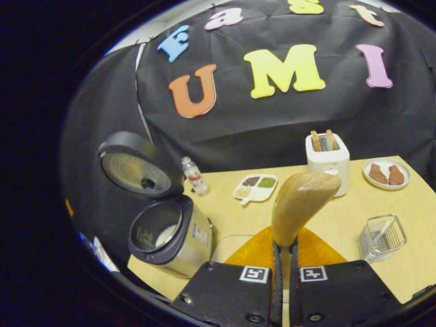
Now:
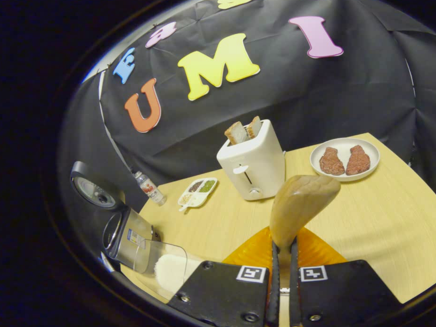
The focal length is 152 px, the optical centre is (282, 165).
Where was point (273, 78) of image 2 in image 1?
[335, 96]
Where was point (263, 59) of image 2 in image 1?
[329, 77]
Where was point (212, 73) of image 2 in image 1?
[280, 77]
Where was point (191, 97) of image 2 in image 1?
[254, 94]
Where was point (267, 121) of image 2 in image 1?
[336, 136]
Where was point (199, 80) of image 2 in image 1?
[265, 80]
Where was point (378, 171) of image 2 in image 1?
[409, 185]
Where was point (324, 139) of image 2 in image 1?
[366, 155]
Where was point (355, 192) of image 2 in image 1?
[395, 197]
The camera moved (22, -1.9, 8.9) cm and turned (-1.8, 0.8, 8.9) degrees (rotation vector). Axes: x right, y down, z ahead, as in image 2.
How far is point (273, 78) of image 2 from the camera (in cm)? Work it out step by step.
Match in image 1: (335, 96)
Lens distortion: too large to triangulate
Depth by eye ~ 53.3 cm
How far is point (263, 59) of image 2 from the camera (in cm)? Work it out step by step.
Match in image 1: (329, 77)
Lens distortion: too large to triangulate
Depth by eye ~ 48.6 cm
